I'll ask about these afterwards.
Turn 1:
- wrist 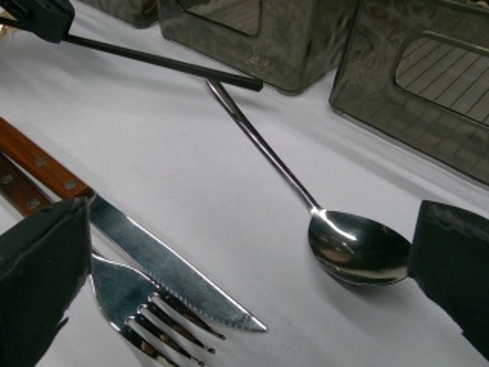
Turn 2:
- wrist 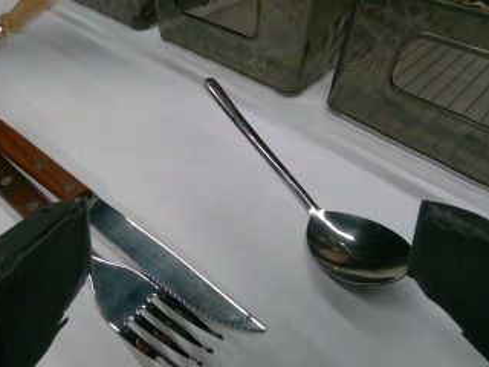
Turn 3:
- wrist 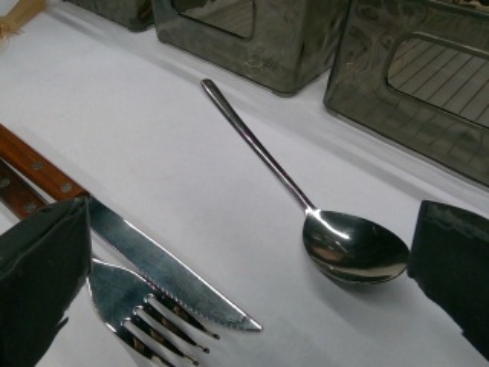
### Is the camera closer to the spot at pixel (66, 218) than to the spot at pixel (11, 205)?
yes

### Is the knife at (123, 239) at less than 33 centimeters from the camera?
yes

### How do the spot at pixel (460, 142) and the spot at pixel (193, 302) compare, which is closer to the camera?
the spot at pixel (193, 302)

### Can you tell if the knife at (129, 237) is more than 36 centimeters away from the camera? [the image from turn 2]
no

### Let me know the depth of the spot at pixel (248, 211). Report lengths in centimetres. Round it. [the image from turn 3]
around 17 centimeters

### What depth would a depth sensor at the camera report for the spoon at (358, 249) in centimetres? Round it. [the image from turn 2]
around 15 centimeters

